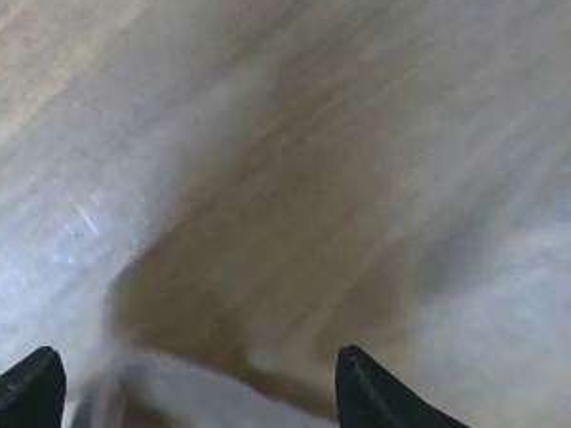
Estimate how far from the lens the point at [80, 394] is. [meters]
0.167 m.
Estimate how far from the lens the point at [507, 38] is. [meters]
0.149 m.
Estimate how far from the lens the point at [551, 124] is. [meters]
0.152 m.
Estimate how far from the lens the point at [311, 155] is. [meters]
0.154 m.
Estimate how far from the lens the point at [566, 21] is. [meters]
0.148 m.
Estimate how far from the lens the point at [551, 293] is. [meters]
0.158 m.
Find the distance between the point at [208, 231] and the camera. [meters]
0.158 m.
